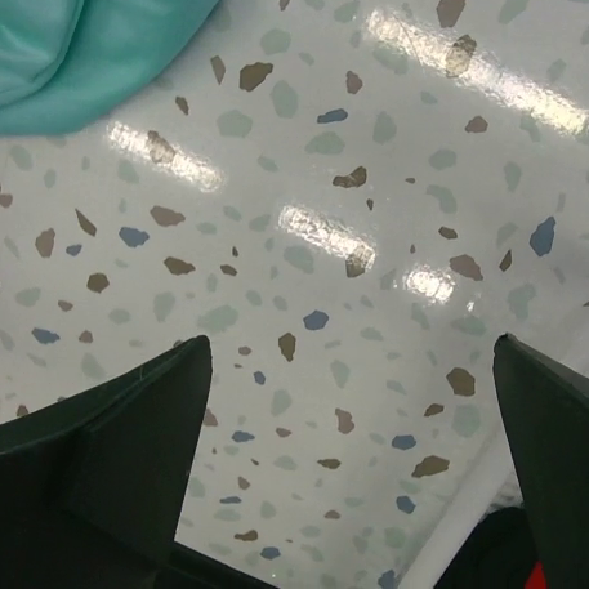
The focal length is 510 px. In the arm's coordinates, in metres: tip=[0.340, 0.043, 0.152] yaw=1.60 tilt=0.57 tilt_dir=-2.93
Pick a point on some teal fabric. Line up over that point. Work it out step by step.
Teal fabric: at (141, 18)
Where the gripper would land: (382, 240)
Offset right in the image ≈ -0.112 m
Offset up in the image ≈ 0.109 m
Image right, in the arm's axes = (cos(yaw), sin(yaw)) = (cos(1.60), sin(1.60)) = (-0.029, 1.000)
Image up, in the arm's axes = (-sin(yaw), cos(yaw)) = (-1.000, -0.029)
Move = offset right · image right + offset up · image up = -0.112 · (-0.029, 1.000) + 0.109 · (-1.000, -0.029) = (-0.106, -0.115) m
New position = tip + move = (0.340, 0.043) + (-0.106, -0.115) = (0.234, -0.072) m
Distance to move = √((-0.106)² + (-0.115)²) = 0.156 m
Lined up before the move (within 0.02 m)? 0.156 ≥ 0.02, so no
